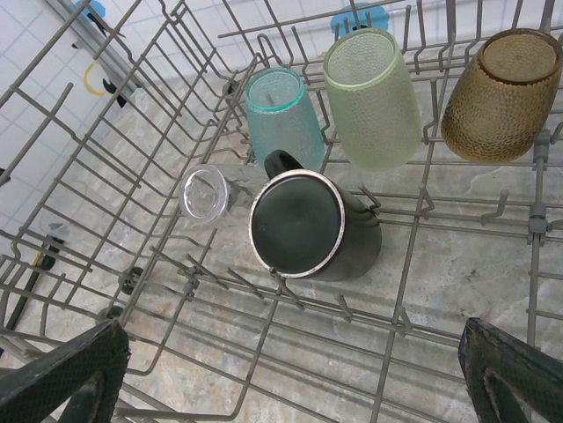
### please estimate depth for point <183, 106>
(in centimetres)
approx. 49.6 cm

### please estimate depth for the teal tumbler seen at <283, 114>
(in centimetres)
approx. 30.0 cm

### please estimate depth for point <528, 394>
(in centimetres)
approx. 6.8 cm

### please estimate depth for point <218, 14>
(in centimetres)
approx. 58.7 cm

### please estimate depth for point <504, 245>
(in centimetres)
approx. 29.7 cm

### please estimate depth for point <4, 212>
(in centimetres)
approx. 64.4 cm

